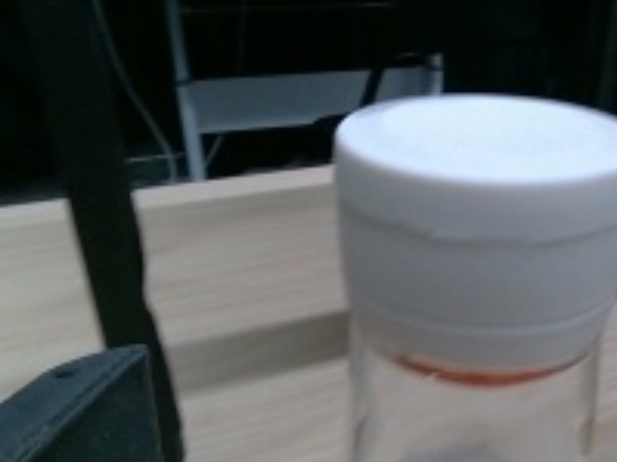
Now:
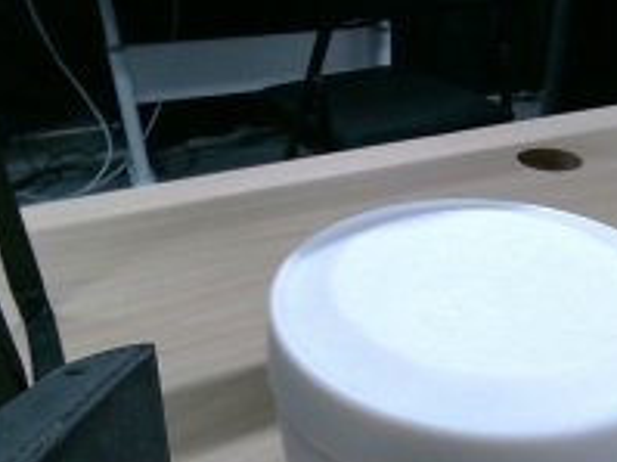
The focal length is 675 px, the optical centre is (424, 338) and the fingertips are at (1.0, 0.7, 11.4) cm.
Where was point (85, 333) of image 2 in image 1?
[164, 288]
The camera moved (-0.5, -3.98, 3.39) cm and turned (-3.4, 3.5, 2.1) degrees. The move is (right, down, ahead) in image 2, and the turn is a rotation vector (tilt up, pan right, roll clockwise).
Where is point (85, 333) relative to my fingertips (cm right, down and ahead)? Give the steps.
In image 1: (164, 288)
Lens distortion: small
With the camera's turn undone = (164, 288) rotated by (3.4, -3.5, -2.1) degrees = (111, 256)
Parallax in y = 256 - 333 = -77 px
Pixels from centre = 256 - 338 = -82 px
Depth = (focal length · move down - pixels from centre · move ahead) / parallax = (675 · (-3.98) - (-82) · 3.39) / (-77) = (-2686.5 - (-277.98)) / (-77) = -2408.52 / (-77) = 31.3 cm
Right of the camera = (x - centre x) · depth / focal length = (85 - 424) · 31.3 / 675 = -15.7 cm
Down from the camera = (y - centre y) · depth / focal length = (333 - 338) · 31.3 / 675 = -0.2 cm
Offset = (right, down, depth) - fingertips = (-15.7, -0.2, 31.3) - (1.0, 0.7, 11.4) = (-16.7, -0.9, 19.9) cm
If I closed now, would that point be between the fingertips? no
